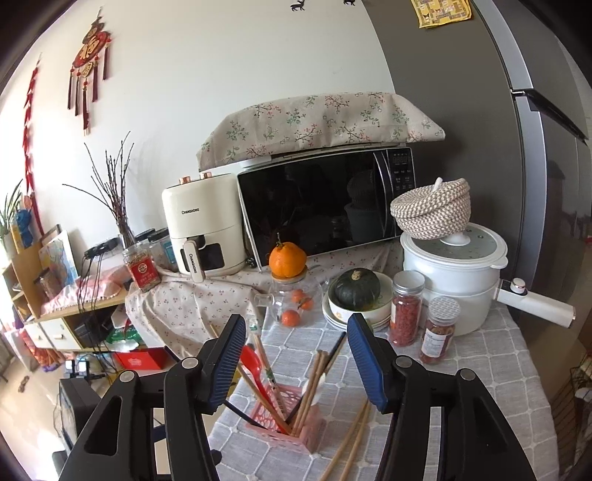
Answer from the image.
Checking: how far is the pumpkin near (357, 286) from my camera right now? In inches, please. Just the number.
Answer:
18
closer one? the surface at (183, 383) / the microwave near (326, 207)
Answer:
surface at (183, 383)
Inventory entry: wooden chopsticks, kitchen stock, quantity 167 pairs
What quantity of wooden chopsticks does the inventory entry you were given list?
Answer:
167 pairs
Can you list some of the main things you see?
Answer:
Microwave, white air fryer, white pot, pumpkins, jars, chopsticks, pink basket, fridge
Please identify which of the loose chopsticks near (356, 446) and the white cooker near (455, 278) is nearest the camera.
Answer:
loose chopsticks
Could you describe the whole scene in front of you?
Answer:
My two dark gripper fingers are open above a table with a grey checked cloth, where chopsticks lie beside a pink basket of utensils. Behind them are an orange and a dark green pumpkin, glass jars, a lidded white pot, a microwave under a floral cover and a cream air fryer. A tall grey fridge stands on the right, and red decorations hang on the white wall to the left.
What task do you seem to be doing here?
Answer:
I seem to be sorting chopsticks and utensils into a pink basket on the table.
